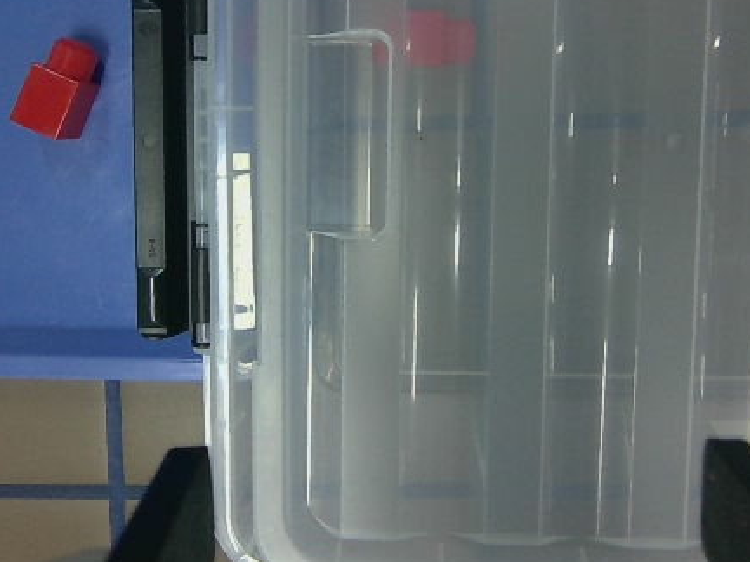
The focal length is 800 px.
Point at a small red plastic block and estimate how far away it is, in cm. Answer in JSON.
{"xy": [59, 91], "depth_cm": 46.7}
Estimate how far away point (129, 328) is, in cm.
50.6
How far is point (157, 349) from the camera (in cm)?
49.1
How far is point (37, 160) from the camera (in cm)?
50.2
